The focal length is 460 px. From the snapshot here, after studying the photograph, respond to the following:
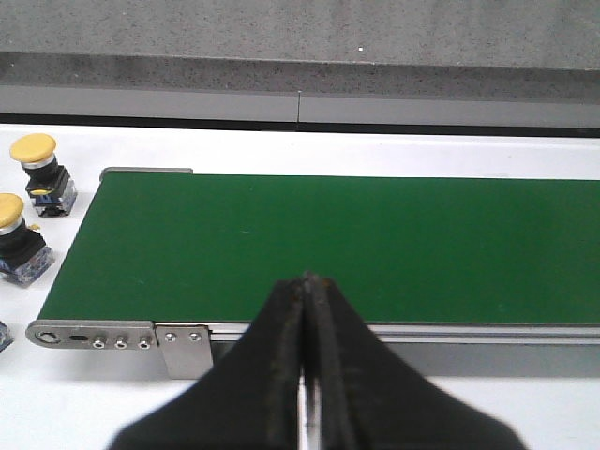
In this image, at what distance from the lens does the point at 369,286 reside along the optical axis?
0.323 m

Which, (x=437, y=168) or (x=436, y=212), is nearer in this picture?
(x=436, y=212)

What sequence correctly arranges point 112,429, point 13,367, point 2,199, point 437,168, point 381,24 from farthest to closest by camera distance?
point 381,24
point 437,168
point 2,199
point 13,367
point 112,429

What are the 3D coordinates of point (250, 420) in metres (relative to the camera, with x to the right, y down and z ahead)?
(-0.007, 0.028, 0.061)

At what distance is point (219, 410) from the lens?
63 millimetres

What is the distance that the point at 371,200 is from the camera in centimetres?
38.9

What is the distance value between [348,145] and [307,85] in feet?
0.286

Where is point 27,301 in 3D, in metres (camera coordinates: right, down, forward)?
(-0.227, 0.081, 0.385)

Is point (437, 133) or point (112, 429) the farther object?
point (437, 133)

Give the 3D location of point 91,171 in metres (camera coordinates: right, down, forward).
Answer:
(-0.230, -0.036, 0.508)

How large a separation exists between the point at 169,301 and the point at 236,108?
312 mm

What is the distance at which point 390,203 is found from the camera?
0.386 meters

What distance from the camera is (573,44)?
559 millimetres

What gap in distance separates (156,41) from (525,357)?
0.486m

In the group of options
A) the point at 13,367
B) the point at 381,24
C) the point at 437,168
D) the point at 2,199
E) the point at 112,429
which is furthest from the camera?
the point at 381,24

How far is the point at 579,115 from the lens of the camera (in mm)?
574

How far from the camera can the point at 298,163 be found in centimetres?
53.1

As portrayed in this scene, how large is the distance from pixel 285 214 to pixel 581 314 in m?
0.221

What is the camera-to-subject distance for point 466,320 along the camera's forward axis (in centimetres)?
30.6

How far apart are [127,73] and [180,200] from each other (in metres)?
0.221

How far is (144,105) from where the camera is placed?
559 millimetres

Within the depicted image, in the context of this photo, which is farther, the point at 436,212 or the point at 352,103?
the point at 352,103

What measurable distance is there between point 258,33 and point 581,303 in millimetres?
436
